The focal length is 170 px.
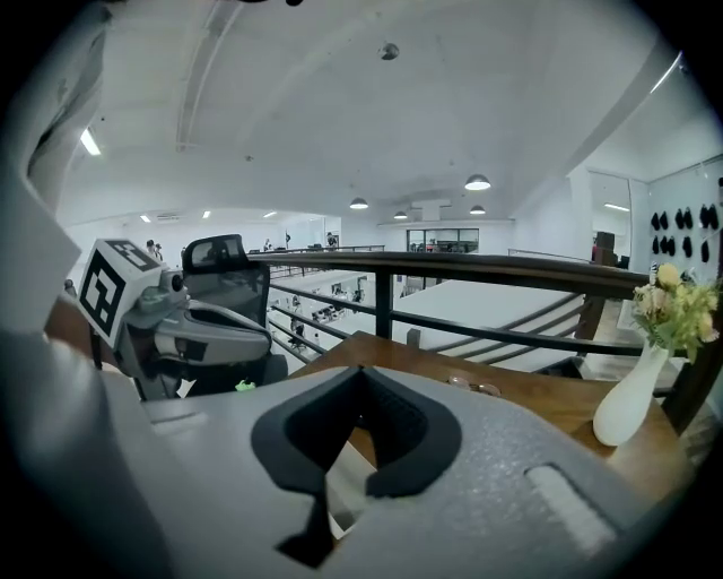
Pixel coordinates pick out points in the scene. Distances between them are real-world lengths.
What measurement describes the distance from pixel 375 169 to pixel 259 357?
189.12 inches

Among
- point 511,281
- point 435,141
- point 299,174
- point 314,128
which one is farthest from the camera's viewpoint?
point 299,174

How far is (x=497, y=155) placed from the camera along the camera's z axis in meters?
2.494

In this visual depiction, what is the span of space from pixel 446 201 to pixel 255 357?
598.6 centimetres

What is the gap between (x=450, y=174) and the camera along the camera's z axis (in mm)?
3708

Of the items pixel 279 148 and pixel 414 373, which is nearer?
pixel 414 373

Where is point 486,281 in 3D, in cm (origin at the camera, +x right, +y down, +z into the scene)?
(35.2, -0.9, 41.4)

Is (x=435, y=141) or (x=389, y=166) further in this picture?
(x=389, y=166)

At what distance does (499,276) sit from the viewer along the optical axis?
1.255 ft

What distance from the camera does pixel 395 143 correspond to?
290.3 cm

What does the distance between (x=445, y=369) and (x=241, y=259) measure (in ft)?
3.043

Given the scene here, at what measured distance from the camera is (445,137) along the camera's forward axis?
8.187 feet

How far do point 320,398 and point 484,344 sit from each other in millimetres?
2146

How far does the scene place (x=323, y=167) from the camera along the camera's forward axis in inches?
142.20

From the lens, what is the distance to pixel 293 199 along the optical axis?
4178mm

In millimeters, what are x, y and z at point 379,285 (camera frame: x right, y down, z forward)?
(68, 5, 631)

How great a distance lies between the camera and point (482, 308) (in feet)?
5.163

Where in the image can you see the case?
(346,476)
